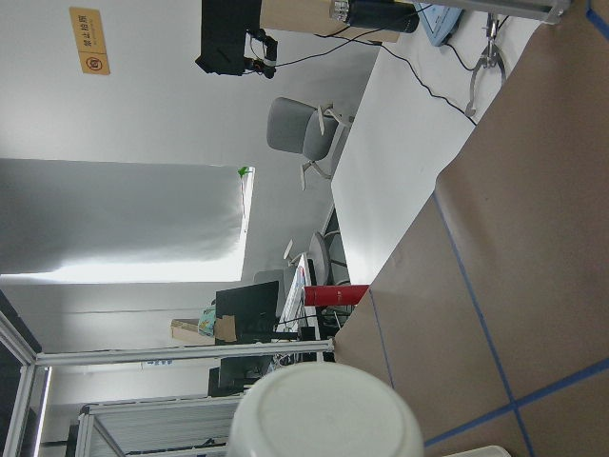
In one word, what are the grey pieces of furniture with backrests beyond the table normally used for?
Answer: Sitting
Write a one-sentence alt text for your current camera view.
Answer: A sideways view of a workspace with a brown surface marked with blue lines, a rounded white object up close, and grey chairs against a pale wall in the background.
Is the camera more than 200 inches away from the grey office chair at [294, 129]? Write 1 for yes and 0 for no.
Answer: 0
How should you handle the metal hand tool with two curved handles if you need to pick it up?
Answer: Grip it firmly by its handles and keep it clear of the nearby black cable so you don't snag it.
